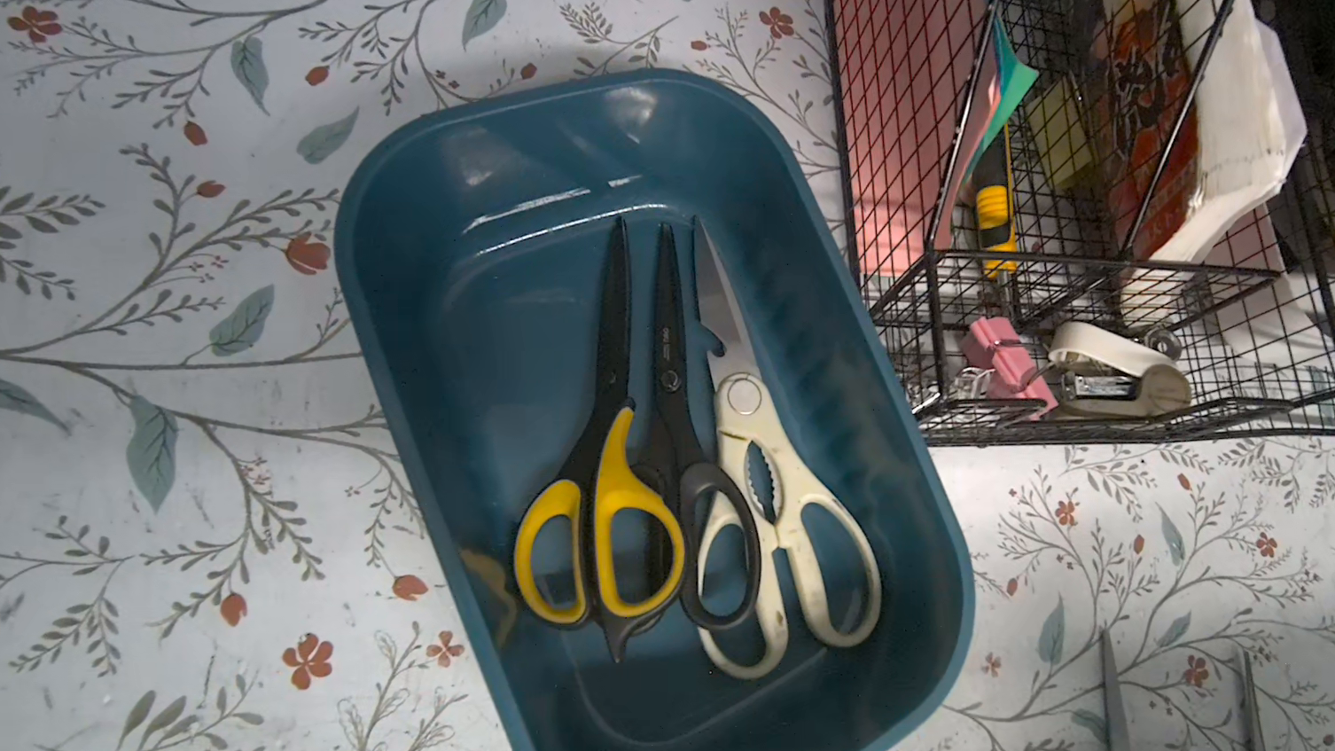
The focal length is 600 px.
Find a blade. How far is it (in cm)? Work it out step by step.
Position in the image: (720, 308)
Edge pixels: (698, 218), (735, 374)
Size in the image = sqrt((735 - 698)^2 + (374 - 218)^2) = 160 px
True size: about 7.3 cm
Distance from the camera = focal length * true size / size in the image = 600 * 7.3 / 160 = 27.4 cm
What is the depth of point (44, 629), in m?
0.203
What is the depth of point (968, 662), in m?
0.282
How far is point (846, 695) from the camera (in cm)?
23.6
